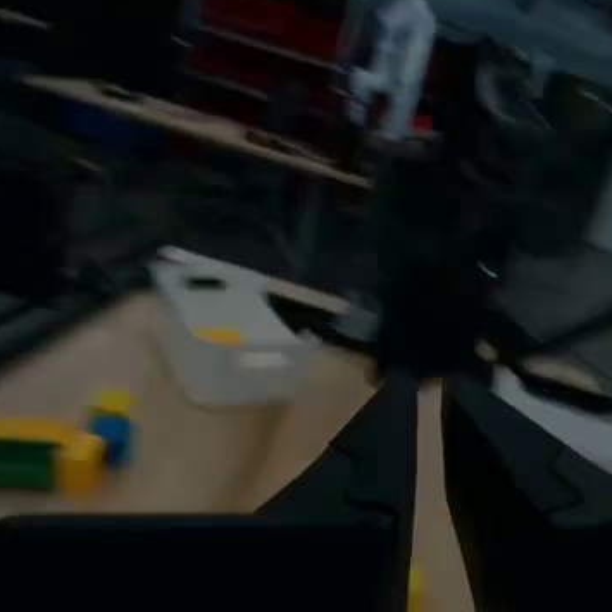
Is more or less of the blue cube located at column 111, row 428 found on the photo's left half than on its right half? Answer: more
If the blue cube located at column 111, row 428 were knocked straight sideways toward the farther of the photo's left and right edges, which edge would it head for, right or left? Answer: right
With respect to the green block located at column 4, row 464, does a rightward slide of the gripper in the camera image move it away from it or toward it? Answer: away from it
Which direction, left or right, would you tug the green block located at column 4, row 464 to get it farther from the middle of the image? Answer: left
